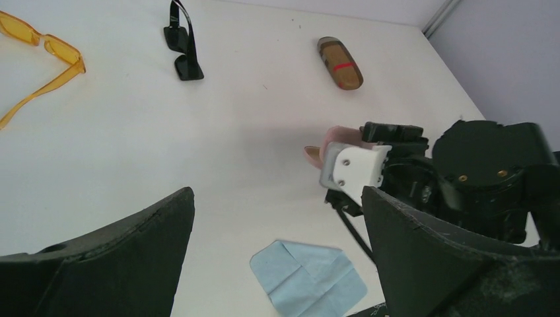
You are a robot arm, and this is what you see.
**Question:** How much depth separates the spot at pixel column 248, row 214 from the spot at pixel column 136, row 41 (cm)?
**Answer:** Around 10.2 centimeters deeper.

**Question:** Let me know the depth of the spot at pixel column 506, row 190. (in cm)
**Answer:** The spot at pixel column 506, row 190 sits about 19.1 centimeters away.

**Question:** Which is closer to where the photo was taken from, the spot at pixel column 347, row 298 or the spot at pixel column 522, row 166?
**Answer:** The nearer one is the spot at pixel column 522, row 166.

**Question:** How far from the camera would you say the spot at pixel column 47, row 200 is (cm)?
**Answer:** That's 35.0 centimeters.

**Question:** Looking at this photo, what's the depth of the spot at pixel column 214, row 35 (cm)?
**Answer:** The spot at pixel column 214, row 35 sits about 59.9 centimeters away.

